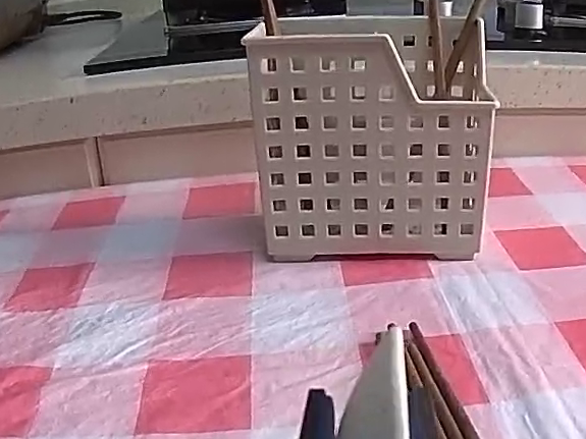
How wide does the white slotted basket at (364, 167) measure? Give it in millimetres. 142 millimetres
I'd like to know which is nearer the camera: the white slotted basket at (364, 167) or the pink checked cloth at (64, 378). the pink checked cloth
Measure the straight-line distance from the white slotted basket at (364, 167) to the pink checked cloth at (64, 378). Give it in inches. 8.4 inches
